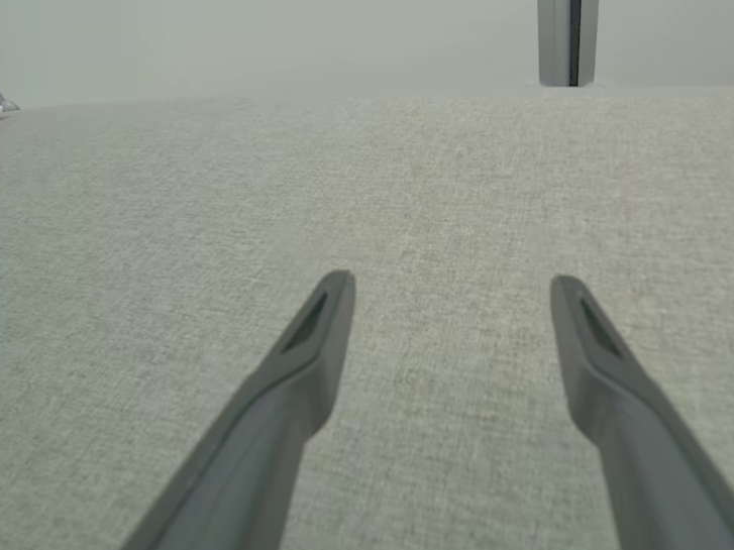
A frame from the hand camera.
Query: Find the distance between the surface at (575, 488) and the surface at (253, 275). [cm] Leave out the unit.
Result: 13.3
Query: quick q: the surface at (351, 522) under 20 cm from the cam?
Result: Yes.
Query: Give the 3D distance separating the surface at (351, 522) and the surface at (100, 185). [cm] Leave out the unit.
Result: 24.6
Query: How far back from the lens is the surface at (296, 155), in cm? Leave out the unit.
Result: 26.8
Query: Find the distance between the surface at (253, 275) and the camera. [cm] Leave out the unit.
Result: 19.4
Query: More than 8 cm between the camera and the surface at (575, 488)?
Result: Yes.
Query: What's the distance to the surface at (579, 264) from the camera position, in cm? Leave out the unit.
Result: 15.6
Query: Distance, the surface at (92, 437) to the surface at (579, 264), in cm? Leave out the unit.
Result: 15.6
